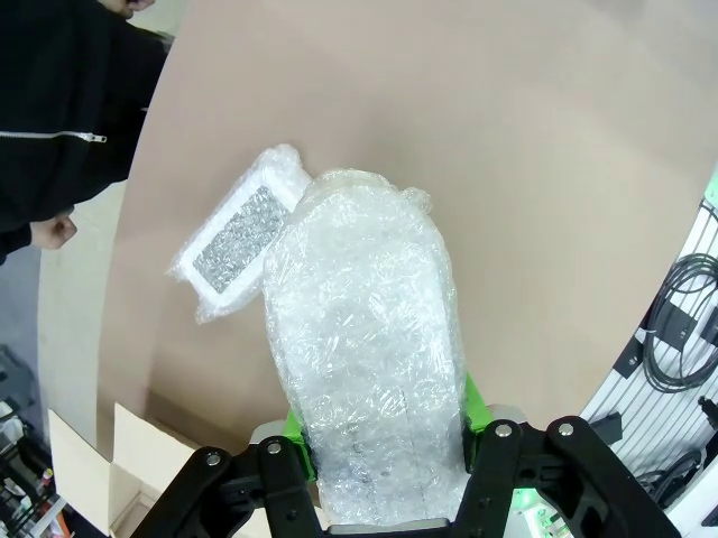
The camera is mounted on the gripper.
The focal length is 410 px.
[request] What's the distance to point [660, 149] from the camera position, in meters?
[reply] 0.327
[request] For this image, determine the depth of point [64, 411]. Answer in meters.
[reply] 1.767
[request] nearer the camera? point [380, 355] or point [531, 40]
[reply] point [380, 355]
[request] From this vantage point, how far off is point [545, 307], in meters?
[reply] 0.393
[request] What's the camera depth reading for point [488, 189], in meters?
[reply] 0.366
